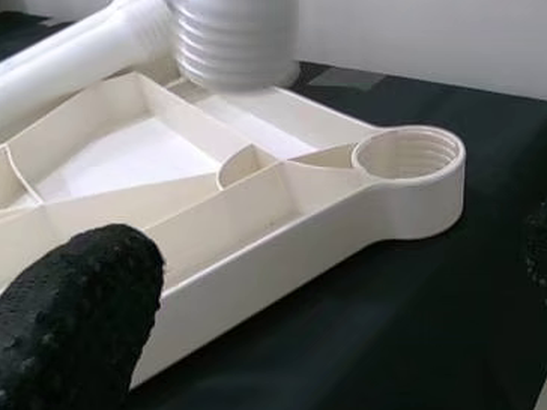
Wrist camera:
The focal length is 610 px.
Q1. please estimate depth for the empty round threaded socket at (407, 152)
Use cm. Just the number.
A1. 32.2

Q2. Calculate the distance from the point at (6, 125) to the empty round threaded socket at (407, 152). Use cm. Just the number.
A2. 28.8

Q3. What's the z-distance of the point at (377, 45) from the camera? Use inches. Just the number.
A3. 19.1

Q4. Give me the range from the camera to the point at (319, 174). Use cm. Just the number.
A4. 30.8

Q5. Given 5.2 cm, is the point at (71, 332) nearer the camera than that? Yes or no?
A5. no

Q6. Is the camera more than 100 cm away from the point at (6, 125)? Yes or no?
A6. no

